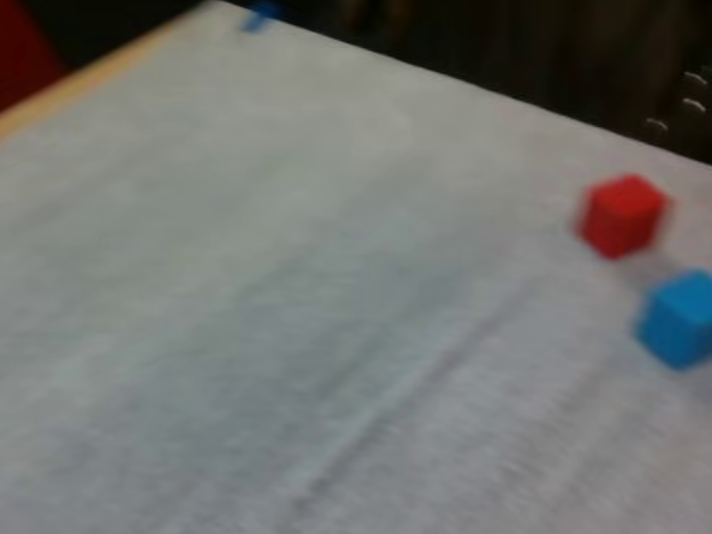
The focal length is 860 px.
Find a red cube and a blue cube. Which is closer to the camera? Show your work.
Red cube: at (622, 216), depth ≈ 55.4 cm
Blue cube: at (675, 329), depth ≈ 49.5 cm
Compare the depths: 49.5 < 55.4
Closer to the camera: blue cube
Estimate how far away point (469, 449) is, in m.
0.477
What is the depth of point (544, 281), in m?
0.567
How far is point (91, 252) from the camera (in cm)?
62.8
